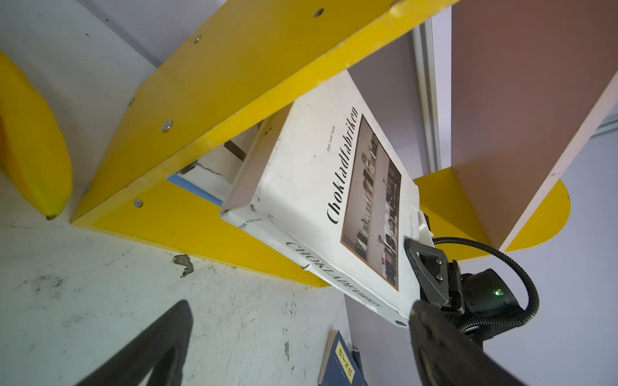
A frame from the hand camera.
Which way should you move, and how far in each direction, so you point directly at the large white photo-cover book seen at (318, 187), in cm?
right 0.9, up 2.4

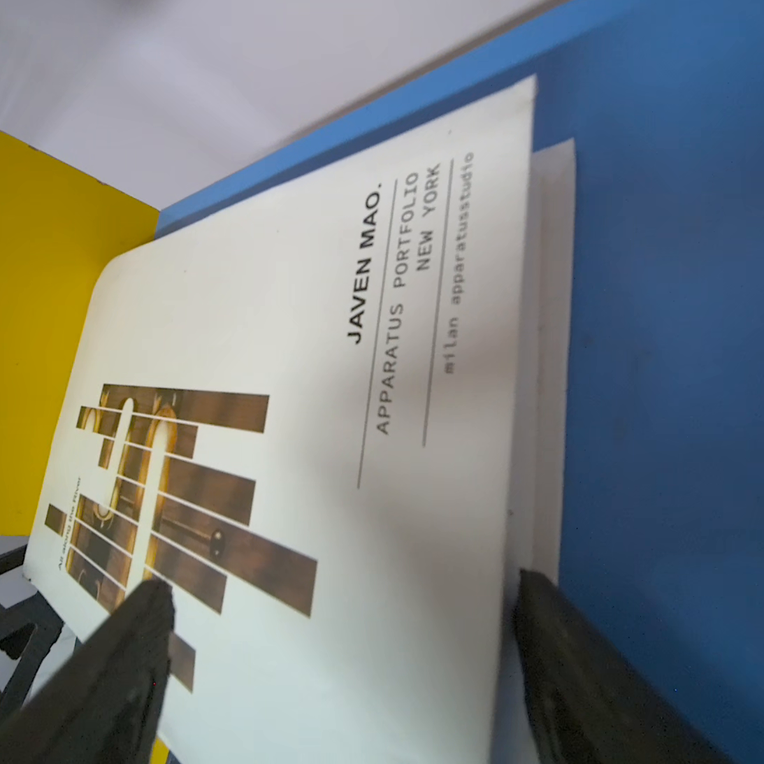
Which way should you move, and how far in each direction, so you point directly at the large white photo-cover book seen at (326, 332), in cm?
left 0.4, up 3.0

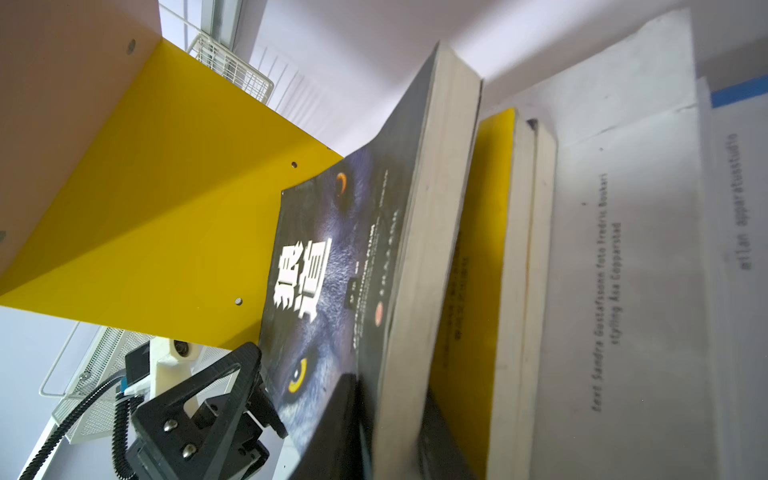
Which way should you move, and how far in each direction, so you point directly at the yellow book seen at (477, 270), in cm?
right 3.4, up 3.4

